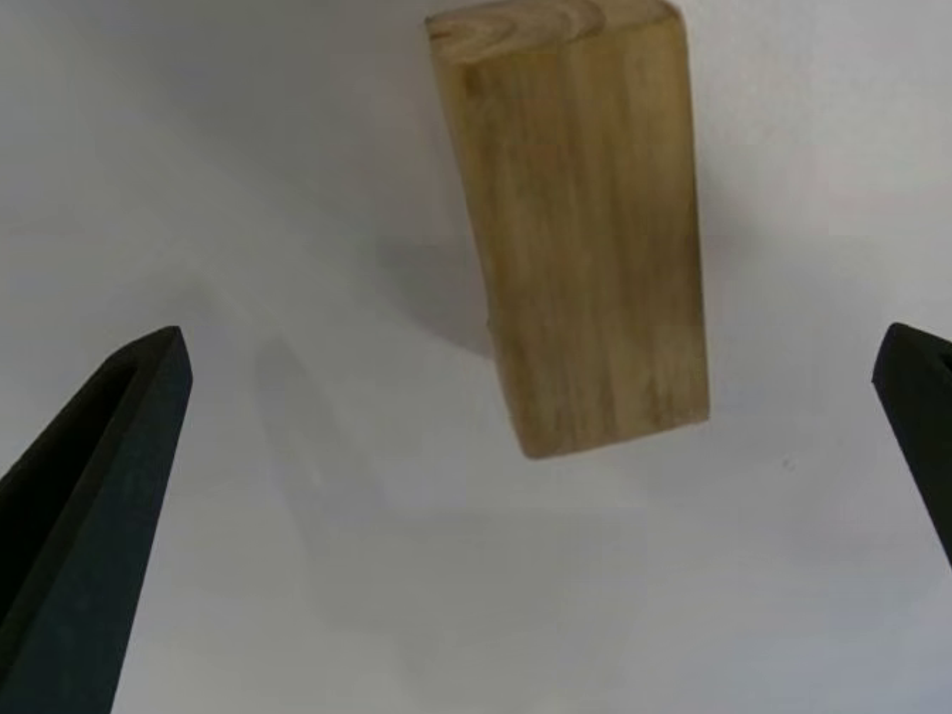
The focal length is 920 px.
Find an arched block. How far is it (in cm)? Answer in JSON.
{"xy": [577, 221], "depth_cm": 11.8}
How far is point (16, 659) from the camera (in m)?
0.071
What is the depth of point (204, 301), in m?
0.149
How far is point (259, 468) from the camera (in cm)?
16.9
